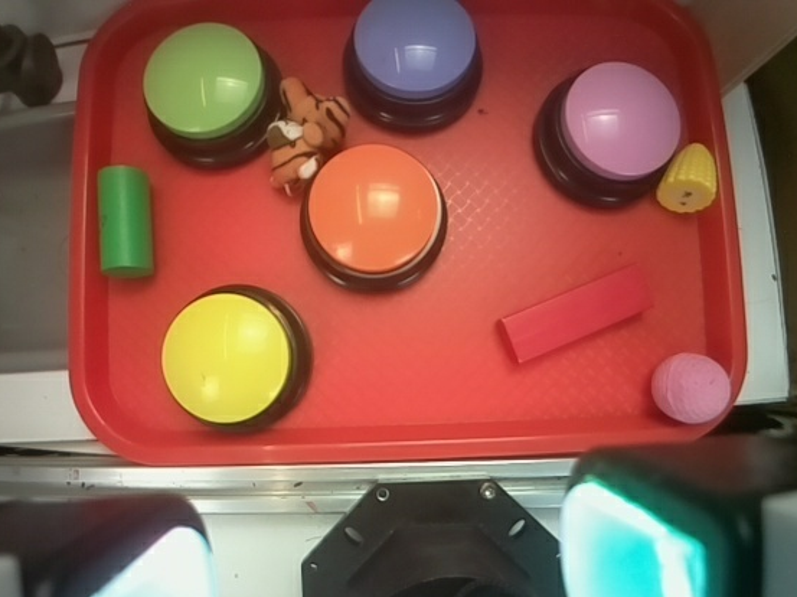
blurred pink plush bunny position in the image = not in view
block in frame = yes
